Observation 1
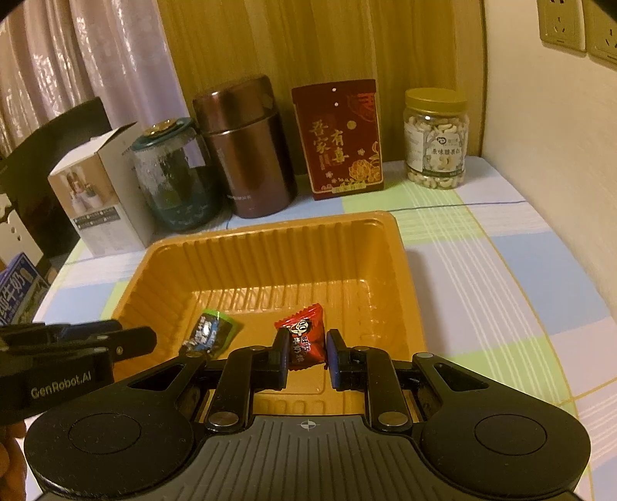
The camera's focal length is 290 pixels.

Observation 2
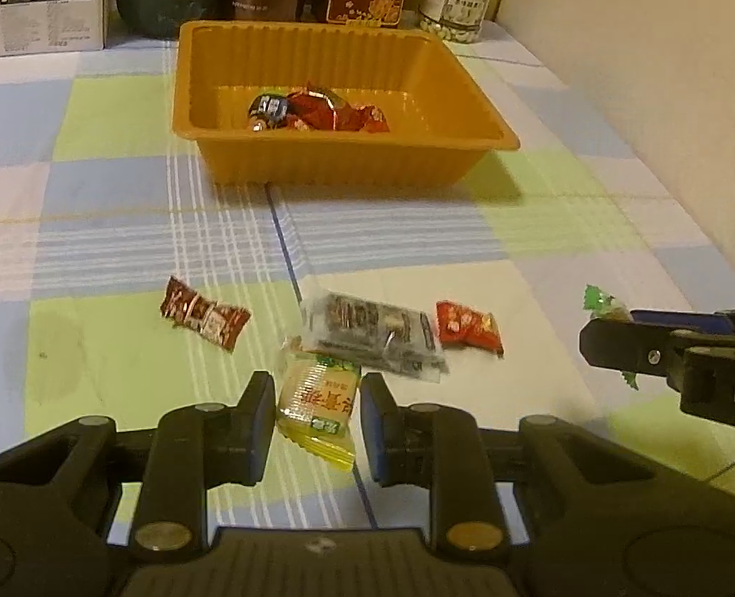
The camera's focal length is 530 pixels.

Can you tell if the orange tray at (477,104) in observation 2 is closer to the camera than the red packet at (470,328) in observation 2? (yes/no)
No
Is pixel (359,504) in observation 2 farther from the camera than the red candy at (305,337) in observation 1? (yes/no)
Yes
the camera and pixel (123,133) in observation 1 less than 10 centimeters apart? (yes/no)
No
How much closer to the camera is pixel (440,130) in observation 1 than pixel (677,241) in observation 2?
16.0 centimeters
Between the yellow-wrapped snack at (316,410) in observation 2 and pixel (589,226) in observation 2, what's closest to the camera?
The yellow-wrapped snack at (316,410) in observation 2
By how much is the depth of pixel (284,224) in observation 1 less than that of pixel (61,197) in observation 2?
7.2 centimeters
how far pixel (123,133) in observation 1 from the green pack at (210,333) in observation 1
34.2 centimeters
